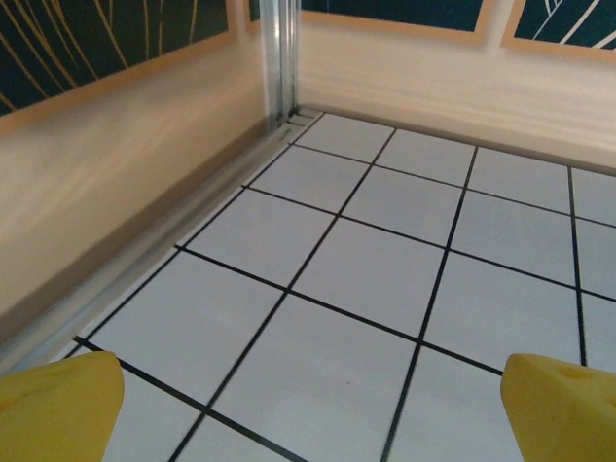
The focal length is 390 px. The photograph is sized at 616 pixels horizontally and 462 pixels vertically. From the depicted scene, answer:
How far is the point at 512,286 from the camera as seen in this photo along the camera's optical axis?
0.967 feet

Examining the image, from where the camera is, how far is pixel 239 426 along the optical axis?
21.2 cm

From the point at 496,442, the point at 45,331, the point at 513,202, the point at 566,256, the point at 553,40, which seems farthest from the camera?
the point at 553,40

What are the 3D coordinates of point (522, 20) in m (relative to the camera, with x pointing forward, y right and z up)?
(0.406, 0.227, 0.223)

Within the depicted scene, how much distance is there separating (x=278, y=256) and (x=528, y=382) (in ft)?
0.79

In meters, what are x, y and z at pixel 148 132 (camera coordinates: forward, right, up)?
(0.372, -0.155, 0.096)

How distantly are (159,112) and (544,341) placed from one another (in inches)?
15.00

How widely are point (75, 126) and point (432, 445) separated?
0.34m

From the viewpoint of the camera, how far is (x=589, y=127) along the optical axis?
0.43 meters

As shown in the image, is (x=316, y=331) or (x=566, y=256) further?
(x=566, y=256)

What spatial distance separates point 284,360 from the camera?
0.24 meters

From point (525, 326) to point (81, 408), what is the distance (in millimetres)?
275

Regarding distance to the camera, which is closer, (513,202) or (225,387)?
(225,387)

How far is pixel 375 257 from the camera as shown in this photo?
12.43 inches

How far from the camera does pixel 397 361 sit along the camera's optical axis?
0.24 metres

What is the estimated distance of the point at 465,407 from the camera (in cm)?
22.3

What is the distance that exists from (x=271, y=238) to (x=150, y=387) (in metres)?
0.15

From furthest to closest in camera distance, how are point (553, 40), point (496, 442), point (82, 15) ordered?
point (553, 40) → point (82, 15) → point (496, 442)

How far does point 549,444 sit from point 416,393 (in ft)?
0.53

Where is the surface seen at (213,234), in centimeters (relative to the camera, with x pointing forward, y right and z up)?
(33.3, -8.2, -0.3)

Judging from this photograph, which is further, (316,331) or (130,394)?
(316,331)

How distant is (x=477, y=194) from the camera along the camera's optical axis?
0.39 meters

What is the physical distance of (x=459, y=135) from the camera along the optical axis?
19.24 inches
